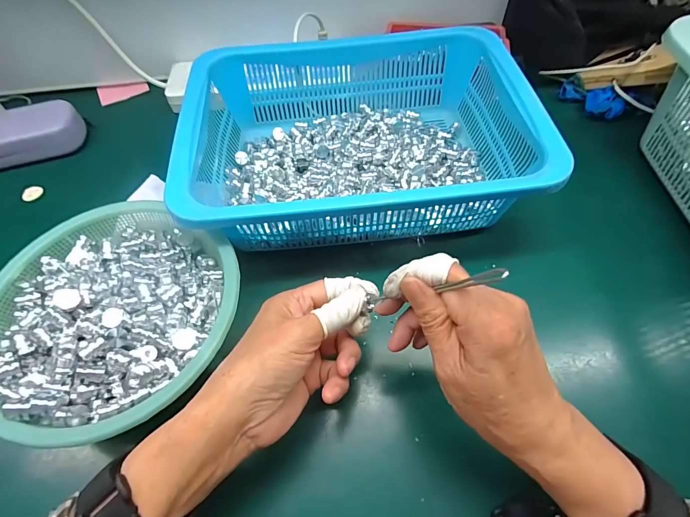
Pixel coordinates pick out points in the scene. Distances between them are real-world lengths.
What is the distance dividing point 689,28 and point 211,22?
22.53 inches

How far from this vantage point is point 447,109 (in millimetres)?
449

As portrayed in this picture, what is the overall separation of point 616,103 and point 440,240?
0.946 ft

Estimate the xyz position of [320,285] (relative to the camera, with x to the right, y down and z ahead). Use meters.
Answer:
(-0.018, 0.019, 0.259)

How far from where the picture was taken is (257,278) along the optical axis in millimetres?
374

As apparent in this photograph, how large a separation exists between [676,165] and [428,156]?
0.236 meters

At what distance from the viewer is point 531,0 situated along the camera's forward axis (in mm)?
419

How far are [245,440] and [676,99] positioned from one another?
0.469 m

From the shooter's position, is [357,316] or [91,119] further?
[91,119]

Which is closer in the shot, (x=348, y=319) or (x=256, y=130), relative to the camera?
(x=348, y=319)

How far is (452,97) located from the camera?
0.437 metres

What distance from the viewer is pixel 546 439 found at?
183 millimetres

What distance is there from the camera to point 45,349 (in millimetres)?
253

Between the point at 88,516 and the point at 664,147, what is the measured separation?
1.772ft

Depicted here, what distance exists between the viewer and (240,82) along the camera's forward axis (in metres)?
0.405

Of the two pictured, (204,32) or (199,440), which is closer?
(199,440)

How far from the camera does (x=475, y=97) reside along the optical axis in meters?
0.407

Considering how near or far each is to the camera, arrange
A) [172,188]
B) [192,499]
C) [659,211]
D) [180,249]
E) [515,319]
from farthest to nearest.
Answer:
[659,211] > [180,249] > [172,188] > [192,499] > [515,319]

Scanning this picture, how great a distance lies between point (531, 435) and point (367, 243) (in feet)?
0.706

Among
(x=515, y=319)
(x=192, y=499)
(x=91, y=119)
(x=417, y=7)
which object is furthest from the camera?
(x=417, y=7)

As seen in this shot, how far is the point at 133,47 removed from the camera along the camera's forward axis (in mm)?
481

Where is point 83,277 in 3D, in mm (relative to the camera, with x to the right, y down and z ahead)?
(-207, 15, 288)

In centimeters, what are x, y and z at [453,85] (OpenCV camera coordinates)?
(12.7, -20.2, 42.6)
